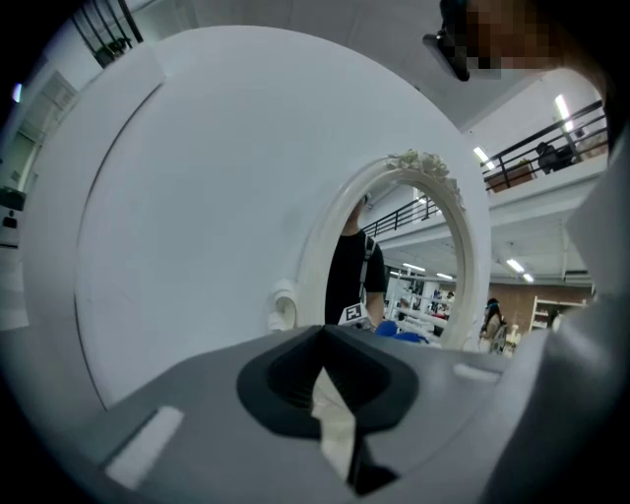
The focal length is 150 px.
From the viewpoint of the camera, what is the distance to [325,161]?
289 mm

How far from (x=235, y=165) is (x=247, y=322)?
13.00 inches

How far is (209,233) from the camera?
26.1 cm

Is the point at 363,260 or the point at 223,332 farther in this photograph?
the point at 363,260

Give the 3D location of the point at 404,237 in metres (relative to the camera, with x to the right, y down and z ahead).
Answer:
(2.145, -0.360, 3.458)

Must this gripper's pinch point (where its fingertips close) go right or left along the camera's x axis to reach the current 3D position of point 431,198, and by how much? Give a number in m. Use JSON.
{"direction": "right", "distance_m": 0.336}

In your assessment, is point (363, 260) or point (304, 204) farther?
point (363, 260)

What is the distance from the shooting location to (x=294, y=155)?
0.939 feet

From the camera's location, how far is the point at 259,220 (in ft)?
0.893

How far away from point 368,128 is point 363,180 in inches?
7.92

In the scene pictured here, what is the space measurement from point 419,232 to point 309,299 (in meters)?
3.638

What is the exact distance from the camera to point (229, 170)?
0.901 ft

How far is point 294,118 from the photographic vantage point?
305 mm

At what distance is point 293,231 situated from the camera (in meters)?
0.278

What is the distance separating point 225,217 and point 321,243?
199mm

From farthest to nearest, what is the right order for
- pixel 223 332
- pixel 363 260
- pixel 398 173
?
pixel 363 260, pixel 398 173, pixel 223 332

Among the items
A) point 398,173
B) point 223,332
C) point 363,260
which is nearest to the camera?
point 223,332

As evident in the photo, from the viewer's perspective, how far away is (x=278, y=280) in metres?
0.270

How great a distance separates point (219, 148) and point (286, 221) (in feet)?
0.873

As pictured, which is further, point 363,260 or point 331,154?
point 363,260

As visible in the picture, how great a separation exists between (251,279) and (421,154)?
0.506m

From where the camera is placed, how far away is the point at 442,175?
31.4cm

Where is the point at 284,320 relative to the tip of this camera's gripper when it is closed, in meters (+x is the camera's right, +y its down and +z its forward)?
(-0.069, 0.069, 0.138)

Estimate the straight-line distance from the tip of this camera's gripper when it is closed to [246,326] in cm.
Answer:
22.2

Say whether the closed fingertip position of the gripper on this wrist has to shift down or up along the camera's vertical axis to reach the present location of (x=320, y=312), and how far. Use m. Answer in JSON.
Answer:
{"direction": "down", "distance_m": 0.056}

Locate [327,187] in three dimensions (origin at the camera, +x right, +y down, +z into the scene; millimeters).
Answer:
(16, -129, 283)

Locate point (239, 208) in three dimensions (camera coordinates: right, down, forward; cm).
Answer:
(-15.8, -8.7, 26.9)
